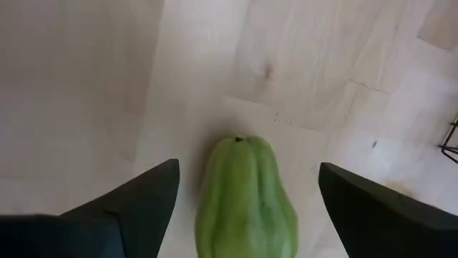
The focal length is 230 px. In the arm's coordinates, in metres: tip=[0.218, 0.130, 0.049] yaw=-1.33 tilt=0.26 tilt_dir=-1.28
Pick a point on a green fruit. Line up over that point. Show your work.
Green fruit: pixel (247, 218)
Going straight down, the gripper lands at: (234, 144)
Gap right in the image ≈ 0.002 m
Gap up in the image ≈ -0.035 m
Image right, in the arm's axes = (cos(yaw), sin(yaw)) = (cos(-1.33), sin(-1.33)) = (0.238, -0.971)
Image up, in the arm's axes = (-sin(yaw), cos(yaw)) = (0.971, 0.238)
Move = gap right * image right + gap up * image up = 0.002 * (0.238, -0.971) + (-0.035) * (0.971, 0.238) = (-0.034, -0.010) m
New position = tip + move = (0.218, 0.130) + (-0.034, -0.010) = (0.184, 0.120) m
Distance to move = sqrt((-0.034)^2 + (-0.010)^2) = 0.035 m
Lined up before moving (within 0.02 m)? 0.035 >= 0.02, so no
